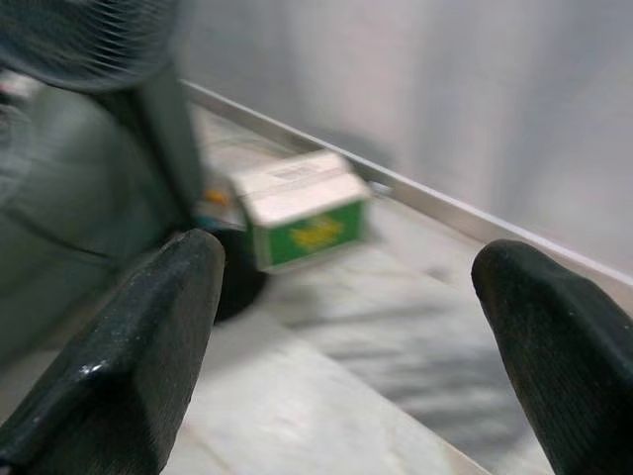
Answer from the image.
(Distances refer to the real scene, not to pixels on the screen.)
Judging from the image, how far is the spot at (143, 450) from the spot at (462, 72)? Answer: 90.0cm
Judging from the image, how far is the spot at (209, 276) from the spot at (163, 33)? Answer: 51.3cm
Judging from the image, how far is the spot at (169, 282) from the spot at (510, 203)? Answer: 97.4cm
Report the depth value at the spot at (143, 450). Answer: 6.5cm
